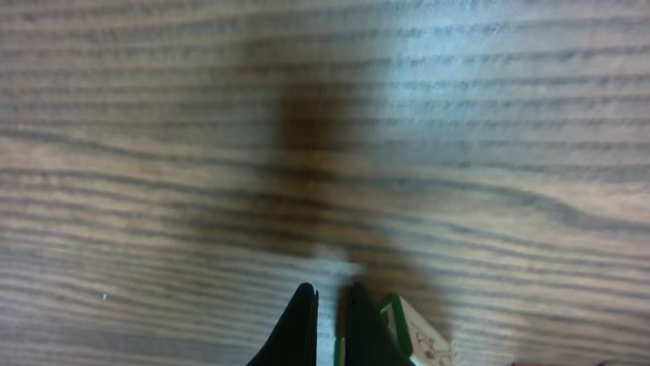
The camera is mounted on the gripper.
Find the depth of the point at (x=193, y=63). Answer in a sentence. It's roughly 9.8 centimetres from the lens.
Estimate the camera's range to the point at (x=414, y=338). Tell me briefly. Somewhere near 9.7 centimetres.
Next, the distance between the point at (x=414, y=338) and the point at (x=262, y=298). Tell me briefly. About 5.2 centimetres.
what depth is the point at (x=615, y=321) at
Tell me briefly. Looks like 11.1 centimetres.
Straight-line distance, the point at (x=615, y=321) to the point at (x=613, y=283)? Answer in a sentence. My estimate is 1.5 centimetres.
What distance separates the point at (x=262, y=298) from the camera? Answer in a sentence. The camera is 11.5 centimetres from the point at (x=262, y=298).
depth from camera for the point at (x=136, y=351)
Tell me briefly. Roughly 12.3 centimetres.
